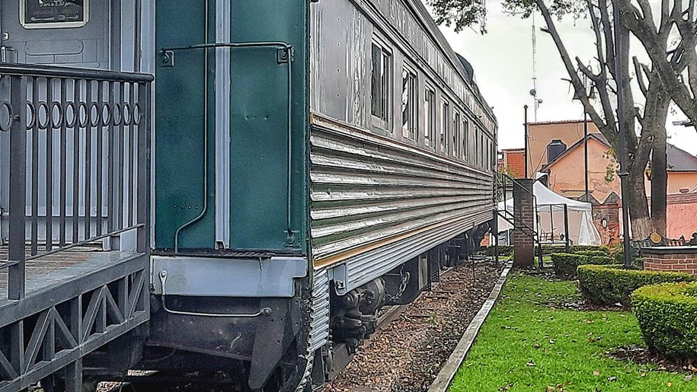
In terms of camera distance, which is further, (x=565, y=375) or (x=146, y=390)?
(x=565, y=375)

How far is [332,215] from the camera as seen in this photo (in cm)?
620

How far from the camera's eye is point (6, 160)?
603 cm

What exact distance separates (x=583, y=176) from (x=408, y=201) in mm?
48703

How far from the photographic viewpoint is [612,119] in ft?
63.8

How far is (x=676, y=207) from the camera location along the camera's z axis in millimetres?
37125

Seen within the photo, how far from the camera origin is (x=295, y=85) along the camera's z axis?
5.49 m

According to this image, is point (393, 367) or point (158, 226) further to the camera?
point (393, 367)

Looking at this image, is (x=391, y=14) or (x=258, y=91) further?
(x=391, y=14)

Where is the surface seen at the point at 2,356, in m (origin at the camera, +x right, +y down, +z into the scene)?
(-1.40, 0.65, 3.82)

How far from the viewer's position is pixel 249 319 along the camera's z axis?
550cm

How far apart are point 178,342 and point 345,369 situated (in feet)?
12.5

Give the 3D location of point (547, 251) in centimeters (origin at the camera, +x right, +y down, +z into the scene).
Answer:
(490, 137, 2539)

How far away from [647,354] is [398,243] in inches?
97.7

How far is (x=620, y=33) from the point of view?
15.0 meters

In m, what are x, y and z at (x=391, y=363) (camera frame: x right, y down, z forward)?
(0.40, 1.63, 9.71)

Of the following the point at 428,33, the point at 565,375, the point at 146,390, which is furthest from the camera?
the point at 428,33

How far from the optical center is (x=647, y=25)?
15096mm

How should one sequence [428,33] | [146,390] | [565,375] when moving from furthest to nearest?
[428,33]
[565,375]
[146,390]

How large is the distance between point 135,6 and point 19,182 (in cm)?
176

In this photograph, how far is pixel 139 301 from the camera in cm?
529

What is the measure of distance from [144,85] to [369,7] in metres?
2.90

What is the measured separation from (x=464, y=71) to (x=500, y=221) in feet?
85.2
